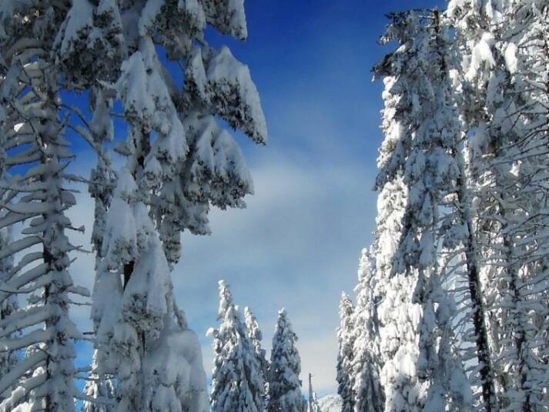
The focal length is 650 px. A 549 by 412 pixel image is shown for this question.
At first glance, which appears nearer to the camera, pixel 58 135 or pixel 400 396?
pixel 58 135

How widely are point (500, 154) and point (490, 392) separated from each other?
7006 millimetres

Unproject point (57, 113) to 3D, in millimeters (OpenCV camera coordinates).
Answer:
(-4209, -1762, 12638)

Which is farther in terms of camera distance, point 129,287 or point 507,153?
point 507,153

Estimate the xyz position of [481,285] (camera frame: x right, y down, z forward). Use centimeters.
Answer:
(667, 259, 2088)

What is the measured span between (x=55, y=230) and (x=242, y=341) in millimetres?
31816

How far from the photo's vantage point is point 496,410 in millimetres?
17411

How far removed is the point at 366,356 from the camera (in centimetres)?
3475

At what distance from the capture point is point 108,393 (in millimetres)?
41120

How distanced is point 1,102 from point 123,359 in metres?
5.32

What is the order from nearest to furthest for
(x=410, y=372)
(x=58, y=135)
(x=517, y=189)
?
(x=58, y=135), (x=517, y=189), (x=410, y=372)

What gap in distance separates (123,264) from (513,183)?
12406 millimetres

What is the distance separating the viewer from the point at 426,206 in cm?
1887

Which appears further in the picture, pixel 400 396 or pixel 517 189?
pixel 400 396

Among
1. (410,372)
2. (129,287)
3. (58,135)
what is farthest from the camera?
(410,372)

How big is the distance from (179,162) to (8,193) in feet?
12.2

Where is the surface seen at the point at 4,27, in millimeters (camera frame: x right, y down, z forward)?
(-4807, -3141, 11721)

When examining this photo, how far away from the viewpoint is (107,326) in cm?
1010

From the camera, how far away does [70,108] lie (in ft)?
41.3

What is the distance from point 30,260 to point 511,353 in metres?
13.5

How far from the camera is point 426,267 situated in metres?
20.0

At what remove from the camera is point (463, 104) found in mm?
20244

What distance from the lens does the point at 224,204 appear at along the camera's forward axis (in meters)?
11.9
